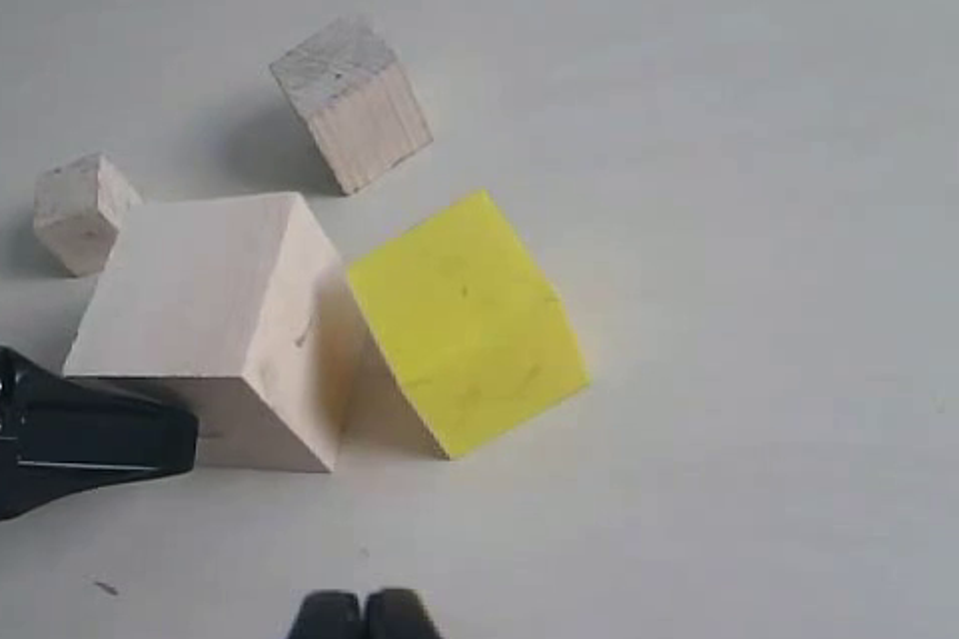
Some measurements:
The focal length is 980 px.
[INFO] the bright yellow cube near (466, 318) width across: 60 mm
